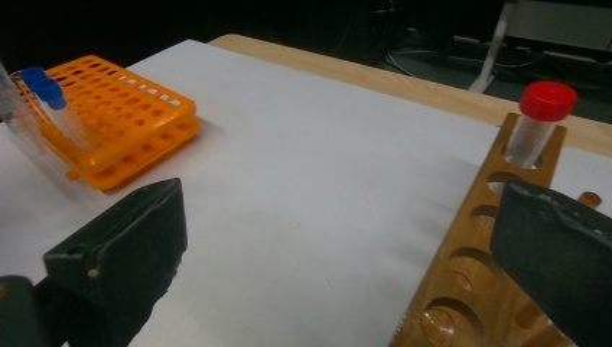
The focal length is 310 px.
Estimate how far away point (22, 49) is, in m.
0.755
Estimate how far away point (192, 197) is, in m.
0.296
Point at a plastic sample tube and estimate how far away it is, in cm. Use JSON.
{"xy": [549, 99], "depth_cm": 14.7}
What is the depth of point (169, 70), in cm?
50.0
